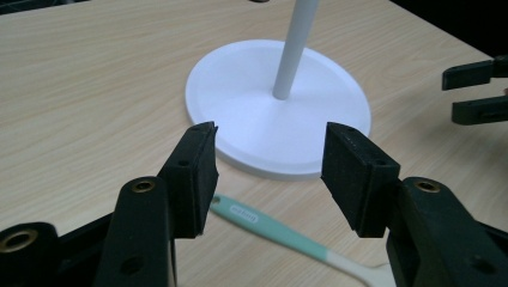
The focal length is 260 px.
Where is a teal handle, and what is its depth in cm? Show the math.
Position in the image: (247, 218)
Edges: (265, 237), (274, 219)
Size in the image = √((274 − 265)² + (237 − 219)²) = 20 px
Physical size ≈ 1.6 cm
Depth = focal length × physical size / size in the image = 260 × 1.6 / 20 = 20.8 cm
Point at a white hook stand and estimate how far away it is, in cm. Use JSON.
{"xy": [270, 108], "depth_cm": 28.0}
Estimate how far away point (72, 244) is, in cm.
6.6
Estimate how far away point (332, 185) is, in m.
0.10
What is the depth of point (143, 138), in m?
0.25
